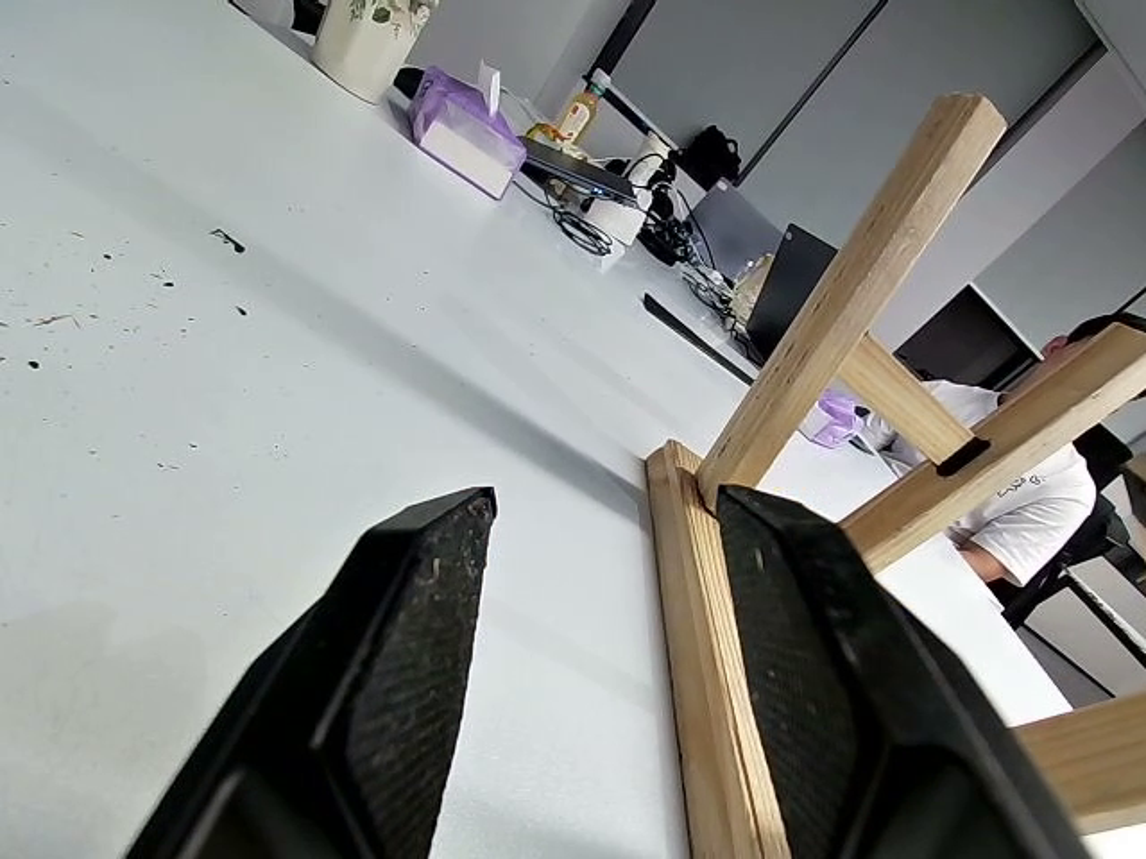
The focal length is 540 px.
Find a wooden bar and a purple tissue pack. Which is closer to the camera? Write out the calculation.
Wooden bar: pixel (964, 126), depth ≈ 21.9 cm
Purple tissue pack: pixel (459, 135), depth ≈ 54.1 cm
Depths: 21.9 < 54.1
Closer: wooden bar
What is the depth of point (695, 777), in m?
0.170
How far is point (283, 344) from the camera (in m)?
0.205
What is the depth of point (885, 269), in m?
0.242
